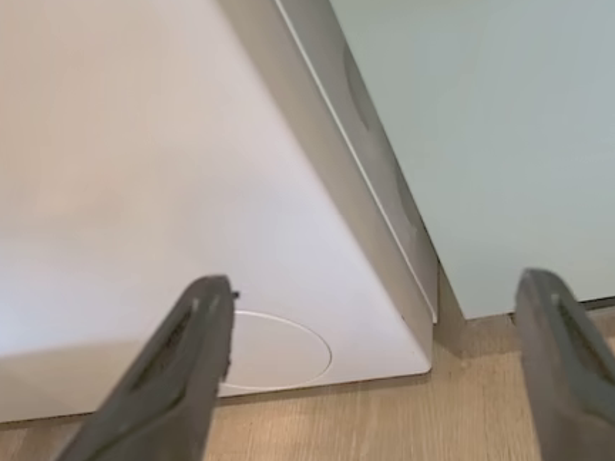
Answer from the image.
What is the true 3D distance from pixel (510, 157) to pixel (125, 127) in inches? Leave out the unit. -> 6.9
What is the true 3D distance from pixel (124, 164) to pixel (363, 417) in inches? Leave out the unit. -> 10.9
What is the true 3D distance from pixel (355, 232) to pixel (424, 131) in inches? Leave out the unit. -> 3.1
